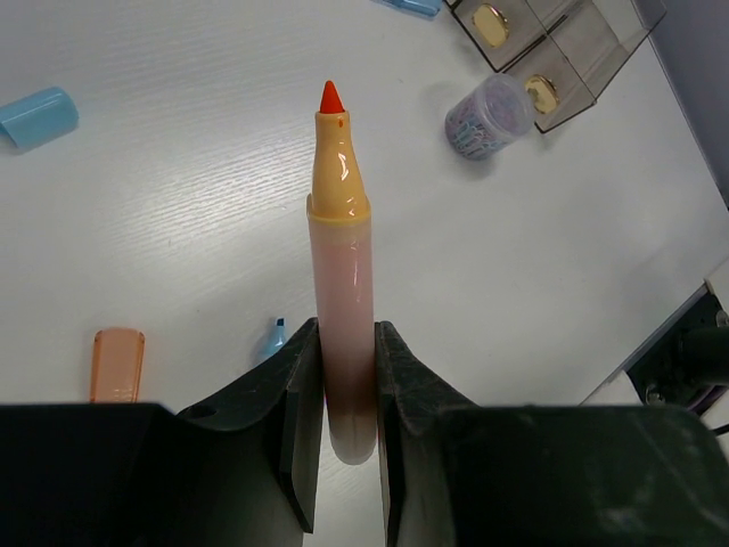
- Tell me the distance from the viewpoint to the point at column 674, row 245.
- About 54.0 centimeters.
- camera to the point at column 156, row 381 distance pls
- About 27.2 centimeters.
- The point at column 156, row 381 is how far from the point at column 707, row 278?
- About 63.0 centimeters.
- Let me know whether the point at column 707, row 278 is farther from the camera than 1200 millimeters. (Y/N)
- N.
